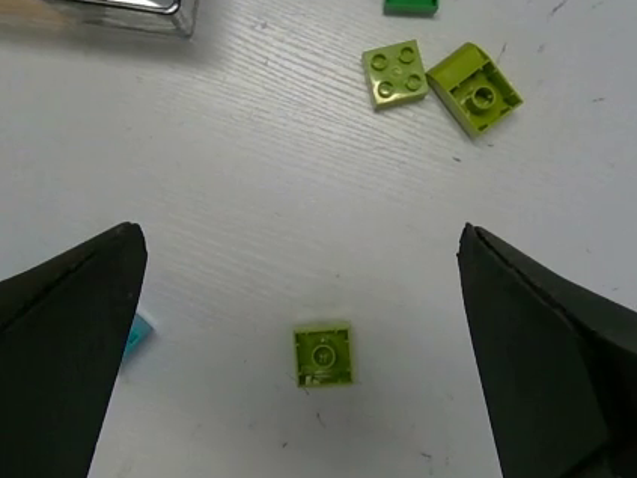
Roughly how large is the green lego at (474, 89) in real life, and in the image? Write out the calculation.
Actual size ≈ 4.6 cm
Endpoints: (449, 56), (497, 120)
Size in pixels = sqrt((497 - 449)^2 + (120 - 56)^2) = 80 px
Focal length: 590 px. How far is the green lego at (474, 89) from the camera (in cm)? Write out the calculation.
Distance = focal length * actual size / size in pixels = 590 * 4.6 / 80 = 33.9 cm
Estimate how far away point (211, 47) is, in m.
0.35
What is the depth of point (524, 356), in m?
0.10
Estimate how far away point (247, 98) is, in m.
0.35
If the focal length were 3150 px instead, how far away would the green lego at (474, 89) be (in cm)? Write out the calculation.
Distance = focal length * actual size / size in pixels = 3150 * 4.6 / 80 = 181.1 cm
